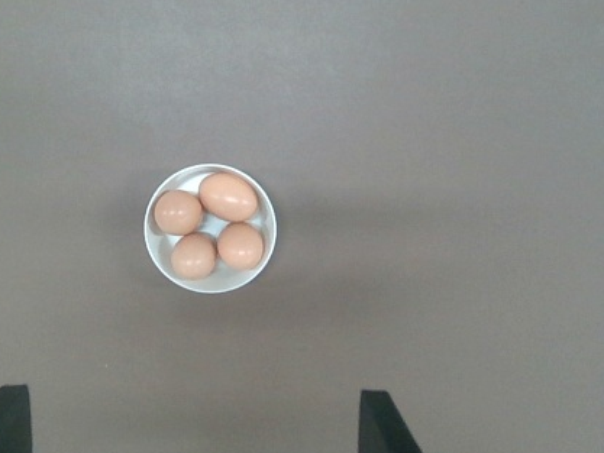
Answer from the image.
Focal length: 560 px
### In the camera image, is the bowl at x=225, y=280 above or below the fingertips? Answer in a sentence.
In the camera image, the bowl at x=225, y=280 is above the fingertips.

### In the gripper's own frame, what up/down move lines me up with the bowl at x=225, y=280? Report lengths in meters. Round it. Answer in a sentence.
The TCP, moving up or down in the tool frame to center on the bowl at x=225, y=280, needs to go 0.06 m down.

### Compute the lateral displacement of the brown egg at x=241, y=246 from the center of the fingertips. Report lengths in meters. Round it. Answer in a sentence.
In the left-right direction, the brown egg at x=241, y=246 is displaced from the claw by 0.02 m right.

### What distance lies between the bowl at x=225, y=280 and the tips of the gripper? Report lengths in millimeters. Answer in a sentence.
The bowl at x=225, y=280 sits 355 mm from the gripper's fingertips.

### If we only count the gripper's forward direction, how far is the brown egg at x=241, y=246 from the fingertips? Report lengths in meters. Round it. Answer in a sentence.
Along the tool axis, the brown egg at x=241, y=246 sits beyond the tool tip by 0.34 m.

